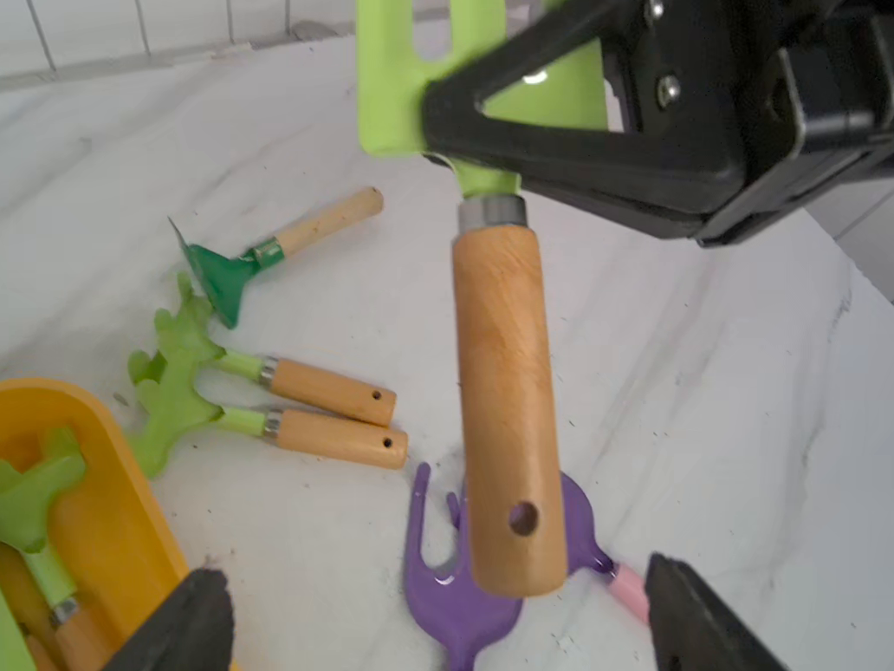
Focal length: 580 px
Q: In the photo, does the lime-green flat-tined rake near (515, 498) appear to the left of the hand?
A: no
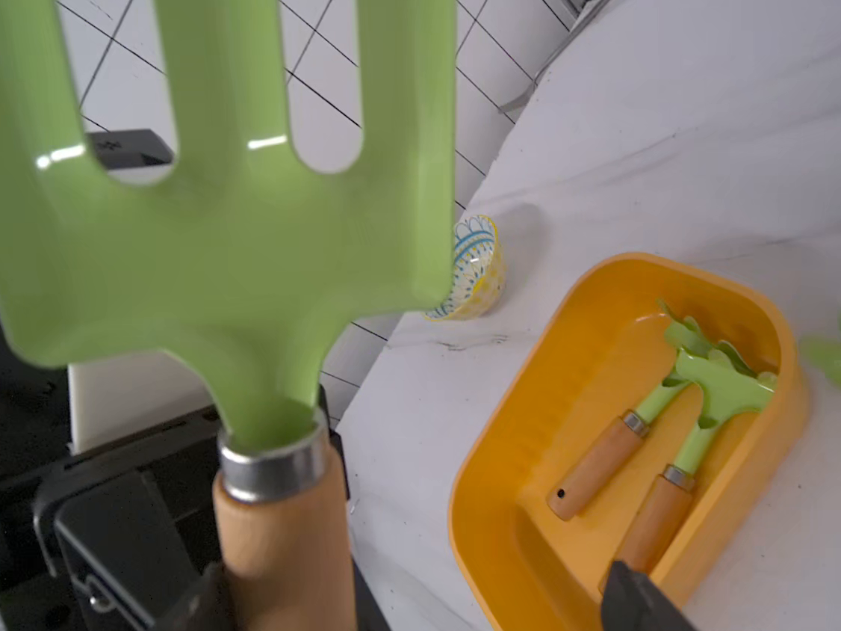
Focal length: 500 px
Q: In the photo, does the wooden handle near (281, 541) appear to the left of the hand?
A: yes
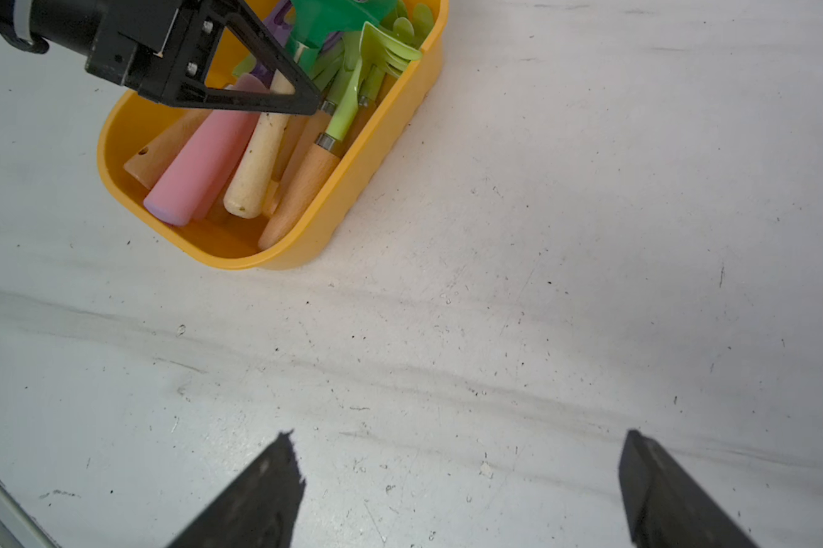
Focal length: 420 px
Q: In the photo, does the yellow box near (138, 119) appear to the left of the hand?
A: yes
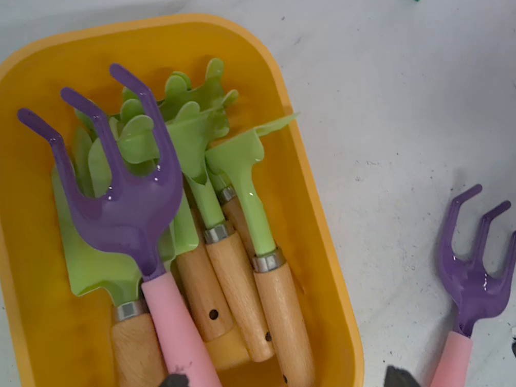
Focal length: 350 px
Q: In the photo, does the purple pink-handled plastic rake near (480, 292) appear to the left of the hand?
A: no
